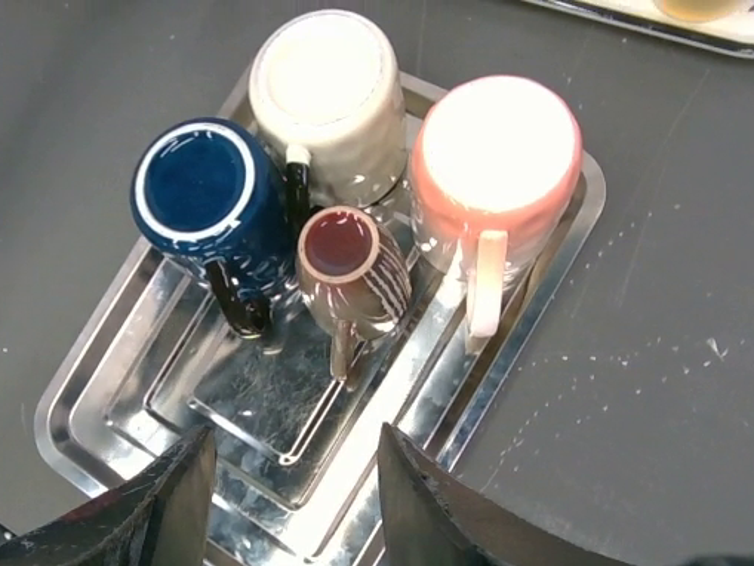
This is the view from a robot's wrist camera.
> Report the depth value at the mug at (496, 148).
28.2cm
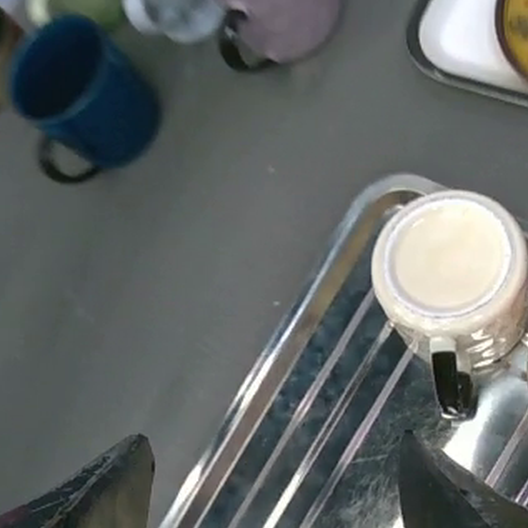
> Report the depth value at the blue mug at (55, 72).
51.7cm
